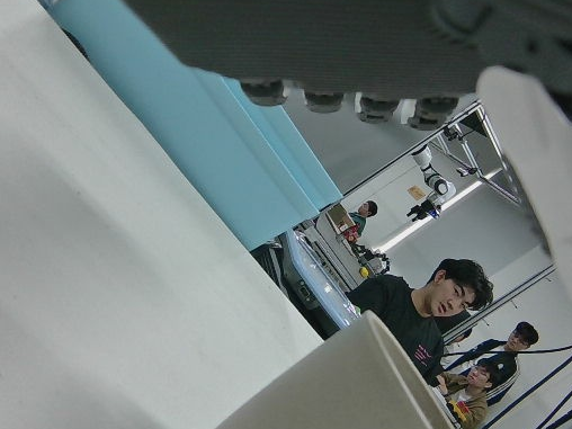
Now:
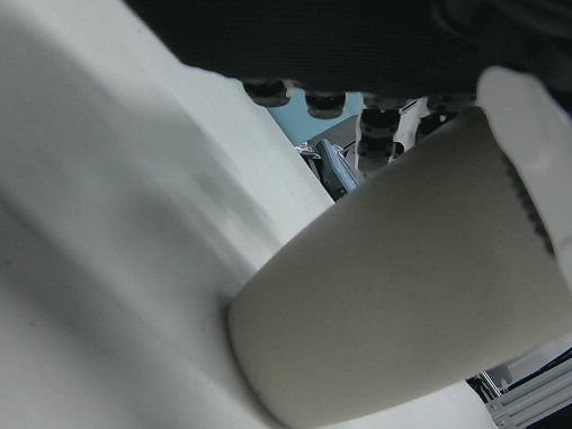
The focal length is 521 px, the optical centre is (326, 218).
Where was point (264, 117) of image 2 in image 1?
[215, 231]
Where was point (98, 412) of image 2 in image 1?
out of view
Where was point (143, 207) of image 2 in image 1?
[57, 421]
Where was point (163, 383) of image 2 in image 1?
out of view
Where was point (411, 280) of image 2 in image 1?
out of view
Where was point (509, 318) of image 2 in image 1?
out of view
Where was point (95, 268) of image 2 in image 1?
out of view
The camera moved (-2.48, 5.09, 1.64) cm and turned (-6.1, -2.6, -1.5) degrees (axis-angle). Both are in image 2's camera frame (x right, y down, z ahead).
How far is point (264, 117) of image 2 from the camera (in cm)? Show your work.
In image 1: (215, 231)
Lens distortion: small
With the camera's turn undone = (215, 231) rotated by (6.1, 2.6, 1.5) degrees = (240, 173)
Disparity in y = 173 - 117 = 56 px
Pixels from centre = 173 - 218 = -45 px
Depth = (focal length * move down - pixels from centre * move ahead) / disparity = (521 * 5.09 - (-45) * 1.64) / 56 = (2651.89 - (-73.8)) / 56 = 2725.69 / 56 = 48.7 cm
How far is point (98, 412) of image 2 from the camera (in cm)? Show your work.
In image 1: out of view, so can't triangulate
Estimated depth: about 10.4 cm
